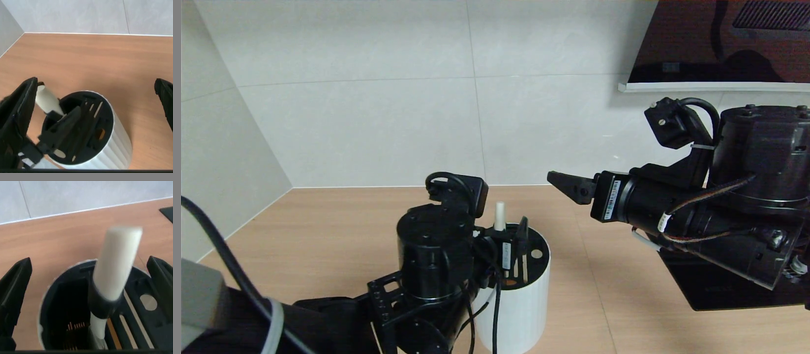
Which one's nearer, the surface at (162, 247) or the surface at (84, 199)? the surface at (162, 247)
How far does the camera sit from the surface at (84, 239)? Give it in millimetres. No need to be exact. 546 mm
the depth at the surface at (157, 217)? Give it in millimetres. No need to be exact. 639 mm
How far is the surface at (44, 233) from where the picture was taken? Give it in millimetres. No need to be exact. 561 mm
